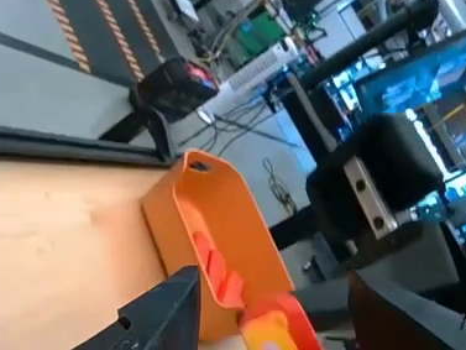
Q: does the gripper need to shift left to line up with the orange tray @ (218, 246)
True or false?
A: True
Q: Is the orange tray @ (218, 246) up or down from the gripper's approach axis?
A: Down
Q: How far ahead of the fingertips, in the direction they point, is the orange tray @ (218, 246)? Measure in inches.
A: 15 inches
